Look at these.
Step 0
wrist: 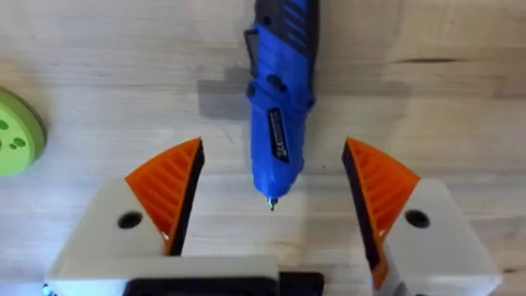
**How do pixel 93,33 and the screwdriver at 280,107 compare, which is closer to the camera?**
the screwdriver at 280,107

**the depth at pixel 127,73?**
10.9 inches

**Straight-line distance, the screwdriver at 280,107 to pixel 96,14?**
7.0 inches

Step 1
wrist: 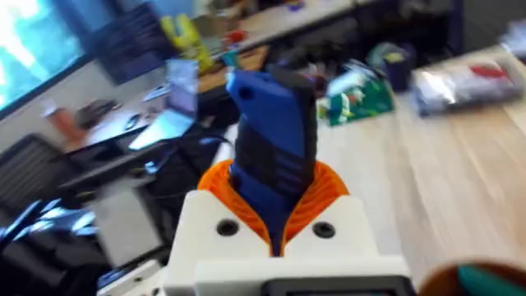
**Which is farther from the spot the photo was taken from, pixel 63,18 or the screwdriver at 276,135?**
pixel 63,18

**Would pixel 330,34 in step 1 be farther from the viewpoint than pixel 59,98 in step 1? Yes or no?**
yes

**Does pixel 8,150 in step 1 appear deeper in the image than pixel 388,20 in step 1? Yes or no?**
no

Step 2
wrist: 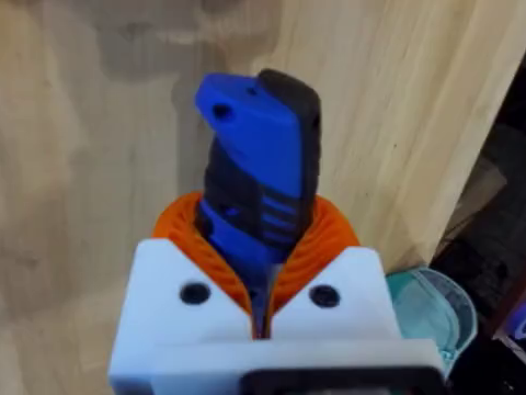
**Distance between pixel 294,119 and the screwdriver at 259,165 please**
0.8 inches

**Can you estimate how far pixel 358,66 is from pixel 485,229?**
78.7 inches

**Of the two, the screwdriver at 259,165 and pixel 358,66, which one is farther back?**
pixel 358,66

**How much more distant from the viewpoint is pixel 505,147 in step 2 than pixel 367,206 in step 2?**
51.4 inches

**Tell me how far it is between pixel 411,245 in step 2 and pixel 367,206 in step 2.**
4.5 inches

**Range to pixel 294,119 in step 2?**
5.3 inches

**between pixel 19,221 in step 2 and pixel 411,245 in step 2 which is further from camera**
pixel 411,245 in step 2

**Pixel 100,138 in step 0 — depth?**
12.0 inches

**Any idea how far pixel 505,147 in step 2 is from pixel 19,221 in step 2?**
74.9 inches

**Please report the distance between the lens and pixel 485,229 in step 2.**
79.9 inches

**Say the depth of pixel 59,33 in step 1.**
97.3 inches

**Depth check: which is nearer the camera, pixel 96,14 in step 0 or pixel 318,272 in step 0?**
pixel 96,14 in step 0

